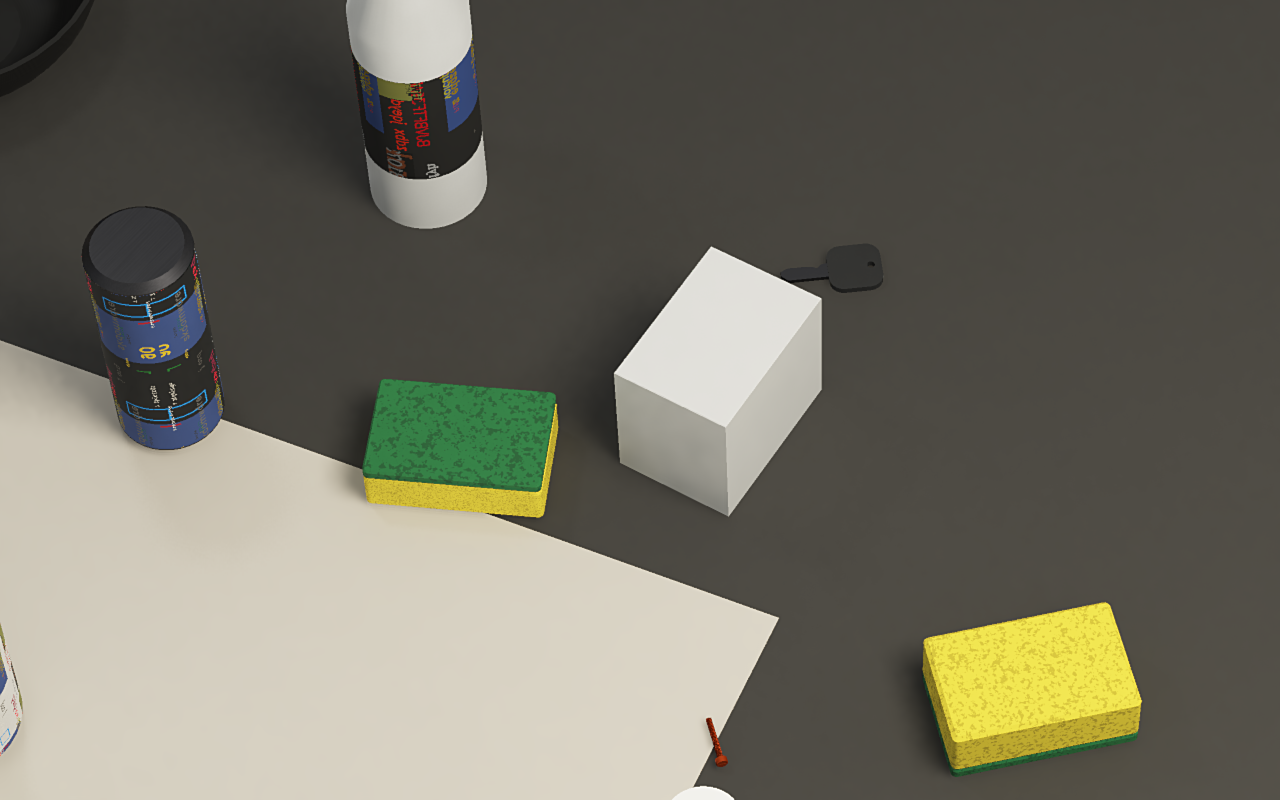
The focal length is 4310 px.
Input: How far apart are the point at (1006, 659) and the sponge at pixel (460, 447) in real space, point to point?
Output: About 0.29 meters.
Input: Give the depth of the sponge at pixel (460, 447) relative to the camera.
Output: I'd estimate 2.08 meters.
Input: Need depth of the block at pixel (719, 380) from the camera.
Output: Depth: 2.04 meters.
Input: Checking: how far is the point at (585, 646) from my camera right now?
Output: Depth: 2.05 meters.
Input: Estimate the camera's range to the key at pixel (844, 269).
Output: That's 2.17 meters.
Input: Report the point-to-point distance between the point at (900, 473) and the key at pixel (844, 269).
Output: My estimate is 0.13 meters.
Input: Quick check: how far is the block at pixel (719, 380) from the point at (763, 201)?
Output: It comes to 0.18 meters.
